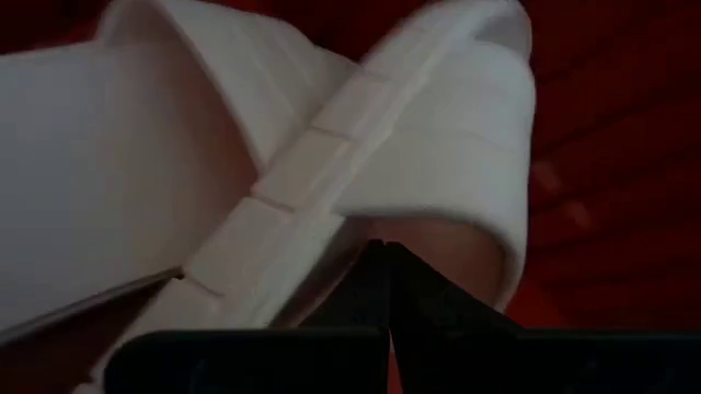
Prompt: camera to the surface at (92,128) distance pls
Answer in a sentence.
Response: The surface at (92,128) sits 12.9 centimeters from the camera.

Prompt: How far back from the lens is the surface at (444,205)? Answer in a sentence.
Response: From the look of it, the surface at (444,205) is 8.9 centimeters from the camera.

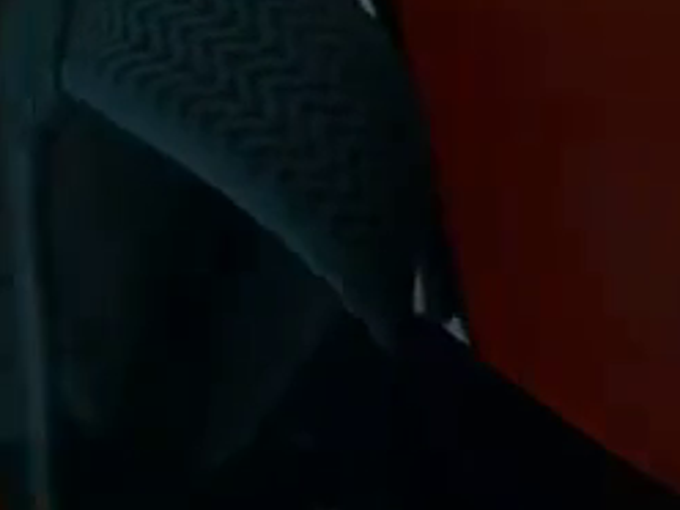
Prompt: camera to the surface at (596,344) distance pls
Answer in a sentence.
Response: The surface at (596,344) sits 25.4 centimeters from the camera.

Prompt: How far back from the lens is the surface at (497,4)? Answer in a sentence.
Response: From the look of it, the surface at (497,4) is 23.7 centimeters from the camera.

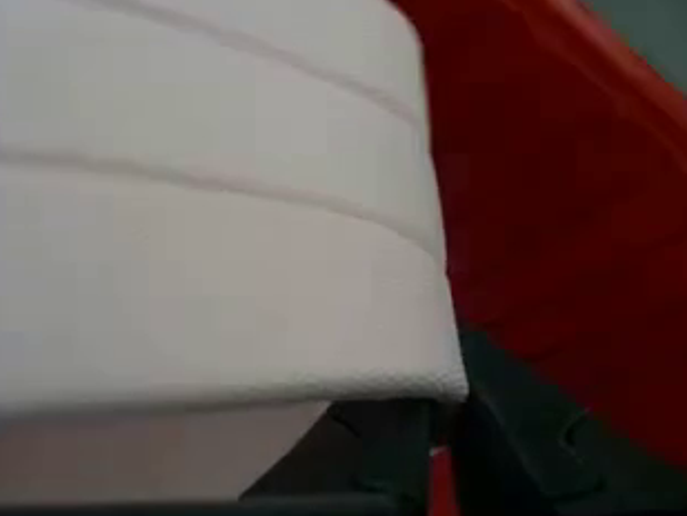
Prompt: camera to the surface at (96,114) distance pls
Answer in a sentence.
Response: The surface at (96,114) sits 8.7 centimeters from the camera.

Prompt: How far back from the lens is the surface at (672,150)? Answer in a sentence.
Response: From the look of it, the surface at (672,150) is 26.4 centimeters from the camera.

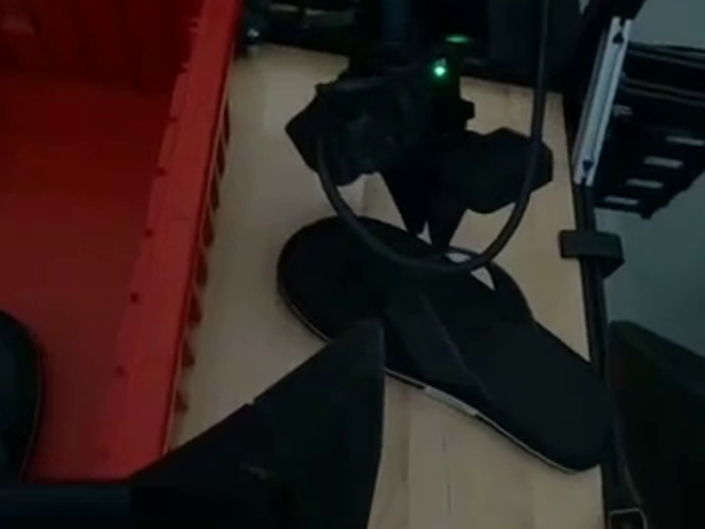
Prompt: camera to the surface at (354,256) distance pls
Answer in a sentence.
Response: The surface at (354,256) sits 50.8 centimeters from the camera.

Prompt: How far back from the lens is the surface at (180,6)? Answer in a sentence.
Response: From the look of it, the surface at (180,6) is 47.5 centimeters from the camera.

